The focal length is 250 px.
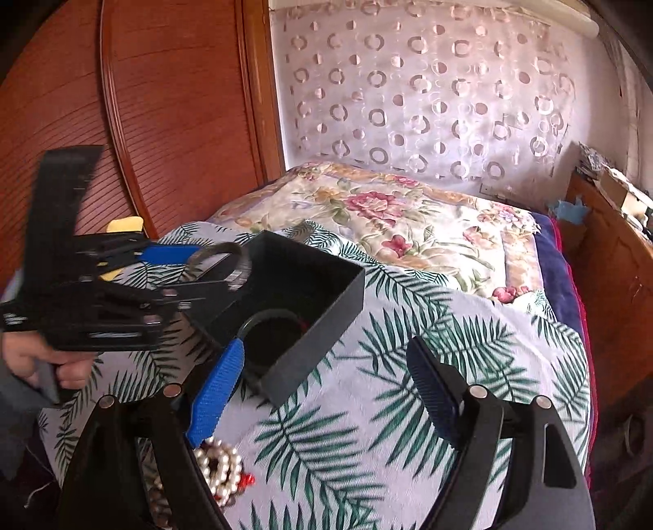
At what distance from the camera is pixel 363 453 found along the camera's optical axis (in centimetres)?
14.9

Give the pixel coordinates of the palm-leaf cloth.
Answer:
[408,408]

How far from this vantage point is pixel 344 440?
6.22 inches

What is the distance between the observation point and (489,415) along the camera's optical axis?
0.056 m

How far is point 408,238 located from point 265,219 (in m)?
0.530

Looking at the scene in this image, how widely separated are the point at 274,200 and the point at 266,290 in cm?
84.4

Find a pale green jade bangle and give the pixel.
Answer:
(269, 316)

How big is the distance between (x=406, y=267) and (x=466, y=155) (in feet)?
4.710

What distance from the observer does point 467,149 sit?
4.845ft

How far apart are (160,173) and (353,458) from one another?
3.456ft

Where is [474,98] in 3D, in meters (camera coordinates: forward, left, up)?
(1.197, -1.039, 1.237)

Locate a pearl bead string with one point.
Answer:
[218, 469]

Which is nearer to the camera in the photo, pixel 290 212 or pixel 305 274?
pixel 305 274

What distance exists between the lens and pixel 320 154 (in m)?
2.068

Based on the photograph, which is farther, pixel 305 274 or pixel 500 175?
pixel 500 175

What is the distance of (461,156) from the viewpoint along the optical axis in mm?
1536

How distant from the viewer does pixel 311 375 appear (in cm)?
20.3

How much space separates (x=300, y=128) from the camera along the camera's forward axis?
1972mm

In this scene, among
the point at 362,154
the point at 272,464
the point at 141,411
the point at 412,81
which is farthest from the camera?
the point at 362,154

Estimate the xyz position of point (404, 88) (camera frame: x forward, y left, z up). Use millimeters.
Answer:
(1392, -578, 1364)
